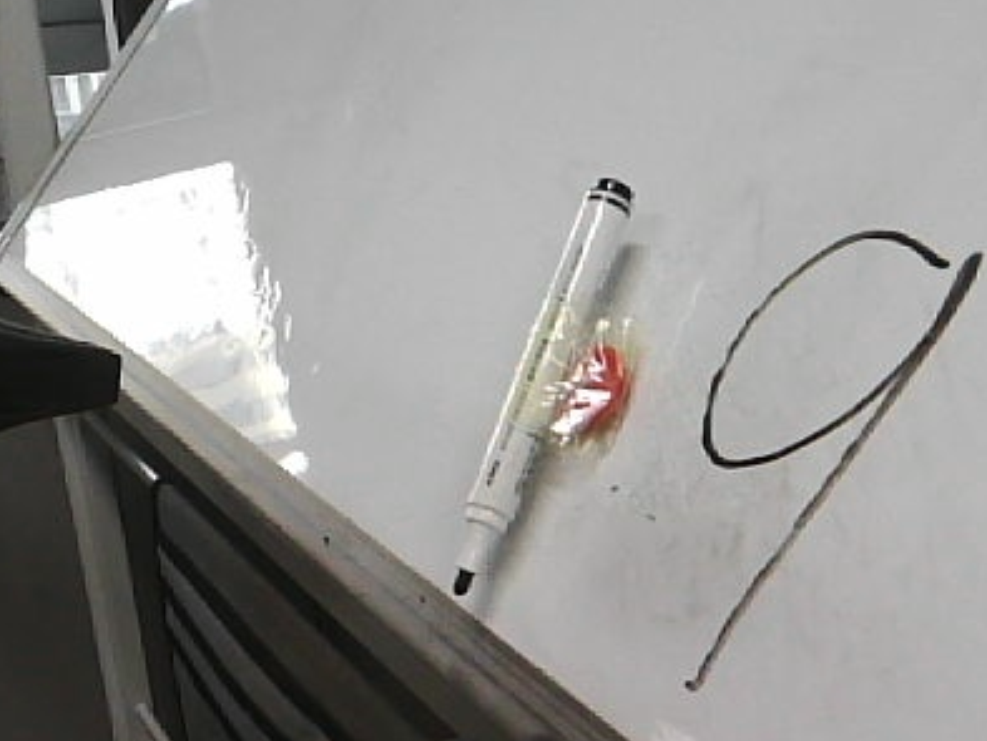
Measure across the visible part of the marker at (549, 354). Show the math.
Actual size ≈ 13.6 cm
Edges: (458, 595), (615, 181)
Size in pixels = √((615 - 458)² + (595 - 181)²) = 443 px
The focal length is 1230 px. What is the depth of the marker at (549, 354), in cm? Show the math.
Depth = focal length · actual size / size in pixels = 1230 · 13.6 / 443 = 37.8 cm
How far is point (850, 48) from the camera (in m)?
0.372
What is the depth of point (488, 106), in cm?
50.0
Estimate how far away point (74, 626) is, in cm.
116.3
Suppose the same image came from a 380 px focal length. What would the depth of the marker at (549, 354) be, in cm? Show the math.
Depth = focal length · actual size / size in pixels = 380 · 13.6 / 443 = 11.7 cm
